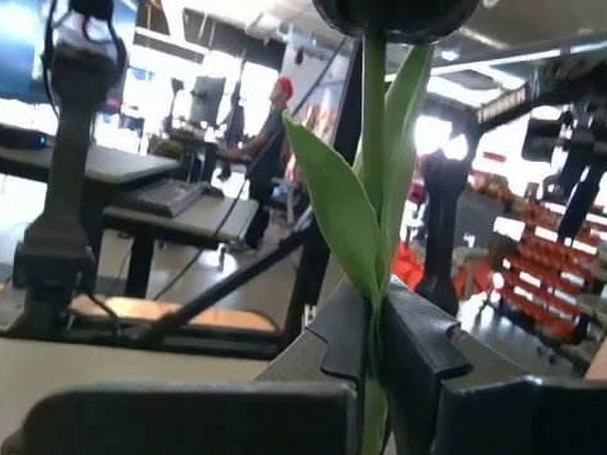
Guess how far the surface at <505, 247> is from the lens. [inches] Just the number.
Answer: 125.6
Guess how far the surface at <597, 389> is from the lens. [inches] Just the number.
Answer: 1.3
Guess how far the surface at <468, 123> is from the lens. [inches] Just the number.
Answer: 27.1
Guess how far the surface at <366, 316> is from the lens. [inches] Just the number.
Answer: 3.3
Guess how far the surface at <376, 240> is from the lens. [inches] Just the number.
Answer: 3.7
